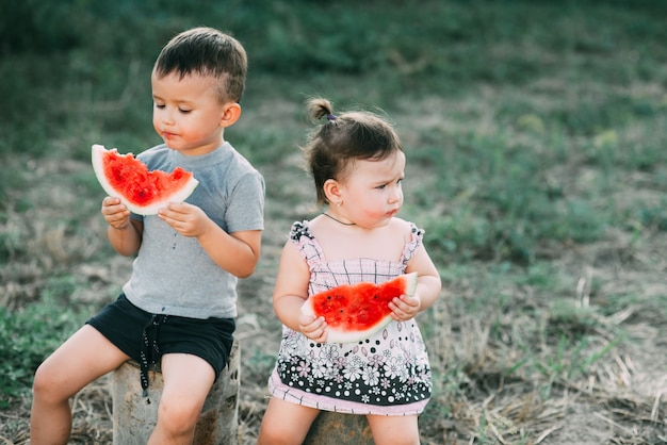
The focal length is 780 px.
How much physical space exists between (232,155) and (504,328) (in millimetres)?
2097

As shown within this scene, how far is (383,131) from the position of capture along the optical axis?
2877 mm

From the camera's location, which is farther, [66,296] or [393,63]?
[393,63]

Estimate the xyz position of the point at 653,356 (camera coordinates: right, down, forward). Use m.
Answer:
(1.72, 0.72, 4.19)

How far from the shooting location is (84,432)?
11.2 feet

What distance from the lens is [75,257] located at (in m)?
4.99

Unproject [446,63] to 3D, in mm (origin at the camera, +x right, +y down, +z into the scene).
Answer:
(1428, -2004, 9812)

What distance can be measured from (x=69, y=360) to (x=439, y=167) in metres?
4.47

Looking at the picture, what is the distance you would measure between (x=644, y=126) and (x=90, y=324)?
20.9 feet

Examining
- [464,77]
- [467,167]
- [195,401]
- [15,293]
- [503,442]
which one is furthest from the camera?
[464,77]

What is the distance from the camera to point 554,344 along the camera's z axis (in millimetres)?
4301

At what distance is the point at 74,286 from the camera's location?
183 inches

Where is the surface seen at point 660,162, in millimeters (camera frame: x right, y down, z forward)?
(2931, -540, 7000)

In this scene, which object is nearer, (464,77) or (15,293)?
(15,293)

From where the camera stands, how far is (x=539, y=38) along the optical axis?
1113 cm

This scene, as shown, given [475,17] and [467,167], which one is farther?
[475,17]

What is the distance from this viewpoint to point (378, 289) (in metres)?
2.82

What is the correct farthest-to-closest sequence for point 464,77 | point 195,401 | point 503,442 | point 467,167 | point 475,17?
point 475,17 > point 464,77 > point 467,167 > point 503,442 > point 195,401

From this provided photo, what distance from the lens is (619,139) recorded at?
292 inches

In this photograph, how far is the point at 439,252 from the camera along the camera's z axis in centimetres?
527

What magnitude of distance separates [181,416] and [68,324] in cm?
164

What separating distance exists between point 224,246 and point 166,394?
56 centimetres

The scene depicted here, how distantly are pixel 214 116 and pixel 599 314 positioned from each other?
8.98 feet
